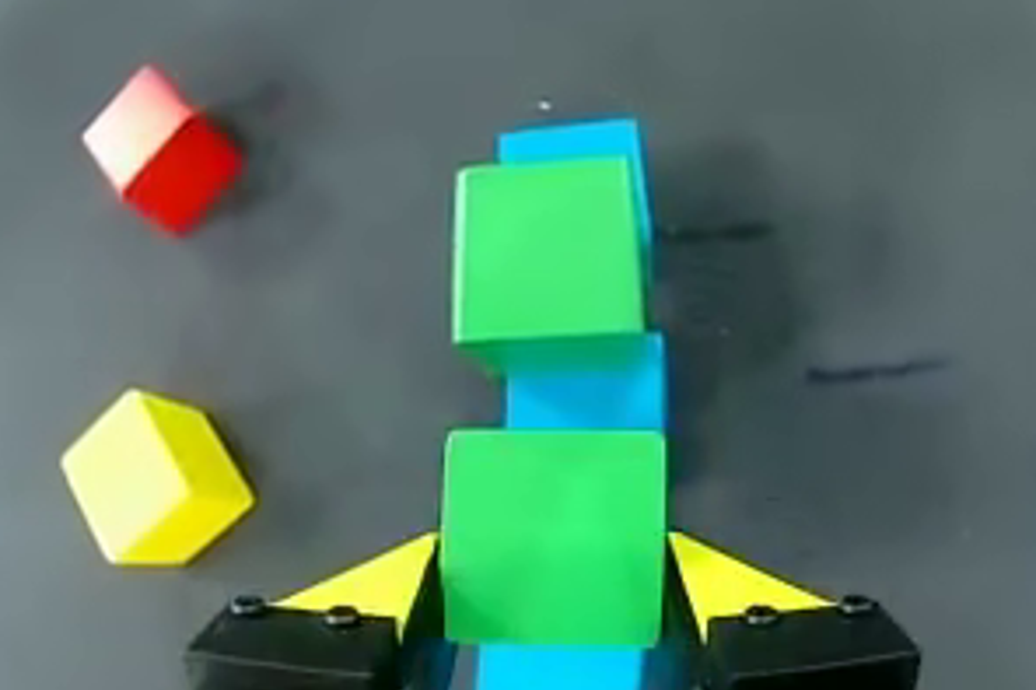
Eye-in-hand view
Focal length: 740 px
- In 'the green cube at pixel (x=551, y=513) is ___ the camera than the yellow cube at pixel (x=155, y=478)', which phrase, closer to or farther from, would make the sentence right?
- Closer to
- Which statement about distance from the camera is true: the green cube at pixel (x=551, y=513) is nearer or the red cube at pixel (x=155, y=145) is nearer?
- The green cube is nearer
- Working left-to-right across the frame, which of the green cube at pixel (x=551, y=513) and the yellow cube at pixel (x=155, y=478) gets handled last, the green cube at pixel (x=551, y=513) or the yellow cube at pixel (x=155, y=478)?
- The green cube
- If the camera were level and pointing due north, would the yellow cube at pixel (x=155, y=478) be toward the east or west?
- West
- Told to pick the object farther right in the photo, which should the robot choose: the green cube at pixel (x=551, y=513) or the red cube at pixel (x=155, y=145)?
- The green cube
